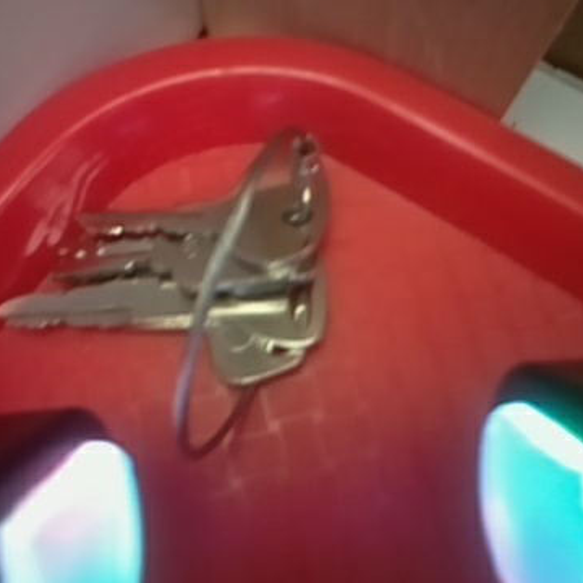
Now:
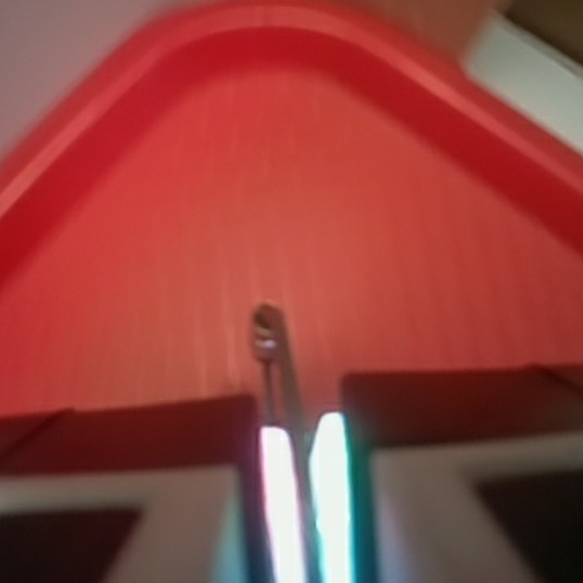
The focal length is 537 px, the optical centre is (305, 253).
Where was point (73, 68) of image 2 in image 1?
out of view
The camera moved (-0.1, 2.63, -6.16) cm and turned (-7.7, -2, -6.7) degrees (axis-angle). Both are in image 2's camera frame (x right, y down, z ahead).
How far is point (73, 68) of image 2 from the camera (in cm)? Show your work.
In image 1: out of view, so can't triangulate
Estimated depth ≈ 14.4 cm
